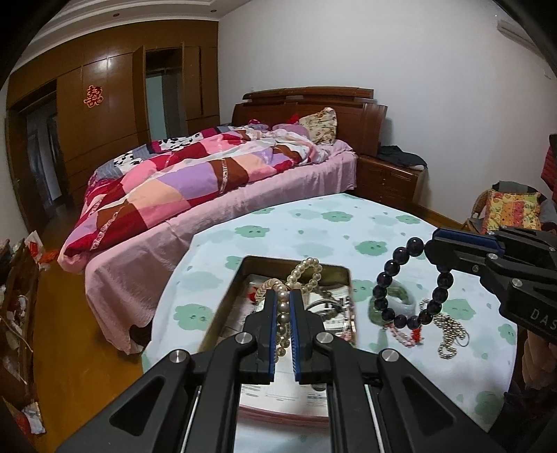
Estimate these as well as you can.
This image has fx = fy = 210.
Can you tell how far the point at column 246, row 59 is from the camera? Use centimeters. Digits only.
219.6
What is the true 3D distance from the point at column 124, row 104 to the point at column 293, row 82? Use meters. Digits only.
2.289
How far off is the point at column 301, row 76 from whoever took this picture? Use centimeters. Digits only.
186.9
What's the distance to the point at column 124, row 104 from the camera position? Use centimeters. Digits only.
189.5
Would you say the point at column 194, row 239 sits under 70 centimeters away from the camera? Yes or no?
yes
